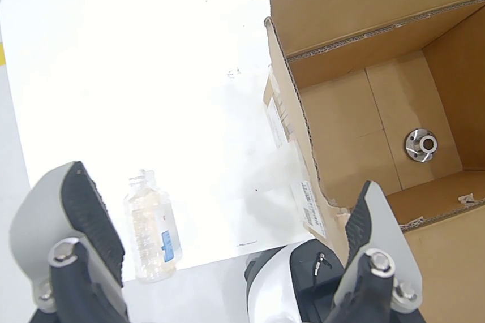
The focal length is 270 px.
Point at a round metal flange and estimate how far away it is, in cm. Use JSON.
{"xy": [420, 143], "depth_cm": 43.7}
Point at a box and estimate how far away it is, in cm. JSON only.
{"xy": [398, 30], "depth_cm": 32.3}
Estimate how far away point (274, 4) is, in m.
0.25
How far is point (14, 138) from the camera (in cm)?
111.0
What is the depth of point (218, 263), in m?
1.08
